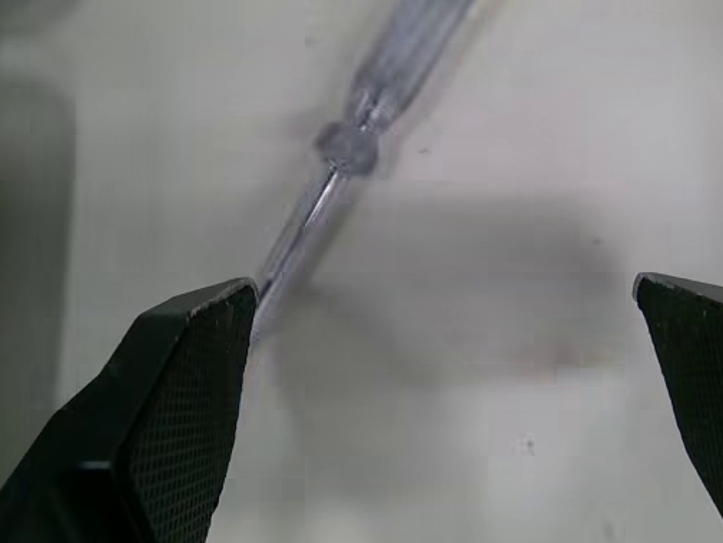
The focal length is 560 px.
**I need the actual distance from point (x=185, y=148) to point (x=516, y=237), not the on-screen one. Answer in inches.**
3 inches

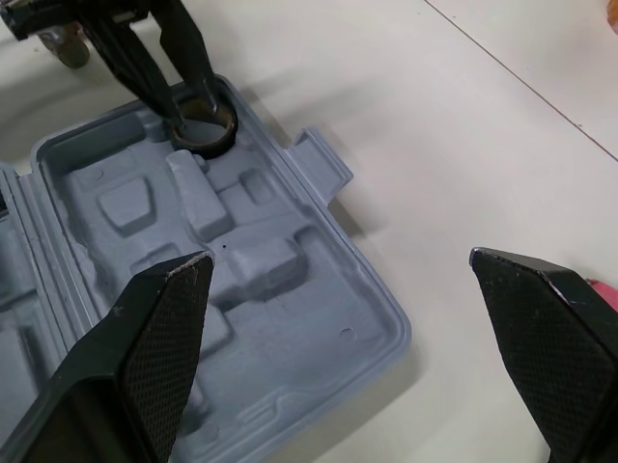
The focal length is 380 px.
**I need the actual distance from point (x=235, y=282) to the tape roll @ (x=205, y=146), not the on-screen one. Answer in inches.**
3 inches

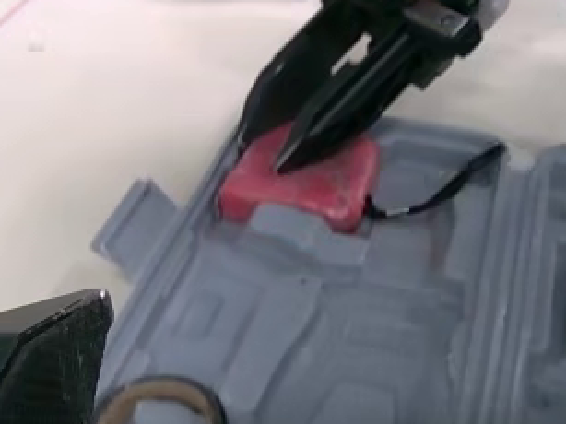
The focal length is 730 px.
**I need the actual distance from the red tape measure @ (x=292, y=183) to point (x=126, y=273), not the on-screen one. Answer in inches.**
3 inches

